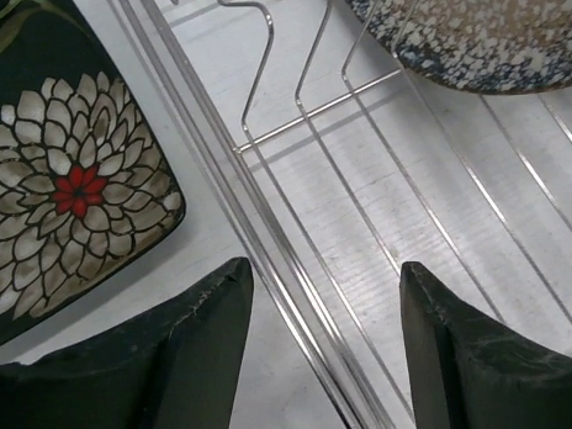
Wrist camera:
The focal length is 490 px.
**Question:** Are you pointing at the large grey speckled plate at (536, 3) closely enough that the miss is under 0.04 m? Format: JSON
**Answer:** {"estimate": false}

**Question:** What's the along-axis gap between the gripper tips and the large grey speckled plate at (536, 3), in m? Format: JSON
**Answer:** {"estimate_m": 0.110}

**Question:** To get my fingers lined up with the black floral square plate at (68, 187), which way and how far do I move sideways, in m? Format: JSON Count right as positive.
**Answer:** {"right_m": -0.142}

**Question:** What distance is the black floral square plate at (68, 187) from the camera at, in m? Format: JSON
**Answer:** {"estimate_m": 0.257}

